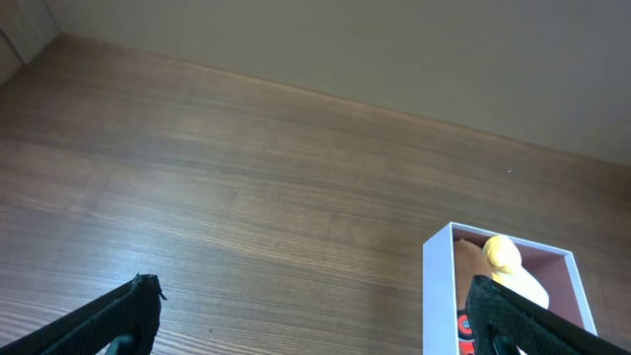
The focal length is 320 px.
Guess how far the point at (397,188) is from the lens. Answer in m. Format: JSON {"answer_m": 0.59}
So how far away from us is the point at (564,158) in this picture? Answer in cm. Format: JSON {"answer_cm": 72}
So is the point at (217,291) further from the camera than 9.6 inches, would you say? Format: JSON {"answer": true}
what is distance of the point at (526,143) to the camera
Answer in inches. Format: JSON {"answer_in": 28}
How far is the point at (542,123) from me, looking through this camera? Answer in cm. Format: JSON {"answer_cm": 68}
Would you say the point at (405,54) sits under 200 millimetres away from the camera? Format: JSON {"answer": false}
